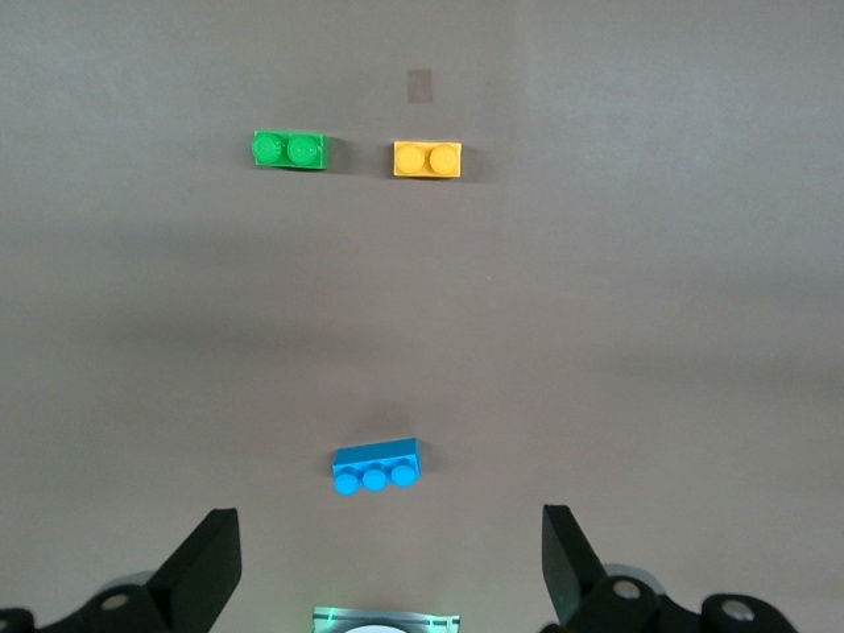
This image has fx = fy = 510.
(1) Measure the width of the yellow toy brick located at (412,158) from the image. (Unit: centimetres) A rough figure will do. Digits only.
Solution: 3
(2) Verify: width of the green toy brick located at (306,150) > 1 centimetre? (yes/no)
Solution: yes
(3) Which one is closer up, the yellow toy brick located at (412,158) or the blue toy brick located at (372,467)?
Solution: yellow toy brick
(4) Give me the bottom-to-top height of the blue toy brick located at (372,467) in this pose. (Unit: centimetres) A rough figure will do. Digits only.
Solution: 5
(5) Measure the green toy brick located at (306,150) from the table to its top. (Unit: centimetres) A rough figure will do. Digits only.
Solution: 5
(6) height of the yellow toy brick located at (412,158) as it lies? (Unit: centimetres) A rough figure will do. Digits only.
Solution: 5
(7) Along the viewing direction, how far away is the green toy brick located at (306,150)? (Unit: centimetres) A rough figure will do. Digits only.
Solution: 47
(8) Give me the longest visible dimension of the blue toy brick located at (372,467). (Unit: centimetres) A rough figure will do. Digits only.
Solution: 10
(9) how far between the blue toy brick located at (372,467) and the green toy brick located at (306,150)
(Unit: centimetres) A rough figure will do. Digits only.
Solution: 34
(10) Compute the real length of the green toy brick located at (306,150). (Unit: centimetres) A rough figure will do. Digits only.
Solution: 7
